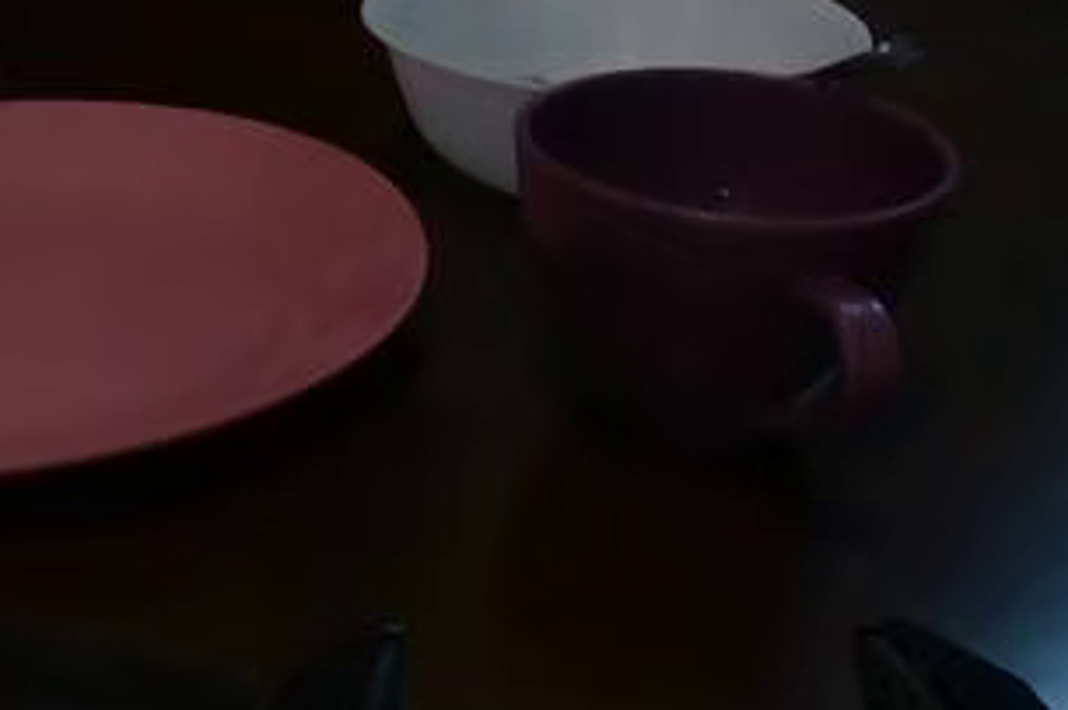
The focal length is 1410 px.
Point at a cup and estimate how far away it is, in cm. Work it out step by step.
Pixel: (723, 218)
Edges: (541, 251), (908, 251)
Size in the image = 908 - 541 = 367 px
Actual size ≈ 7.8 cm
Distance from the camera = focal length · actual size / size in the image = 1410 · 7.8 / 367 = 30.0 cm
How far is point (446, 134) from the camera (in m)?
0.436
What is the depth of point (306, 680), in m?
0.098
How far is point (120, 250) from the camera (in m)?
0.389
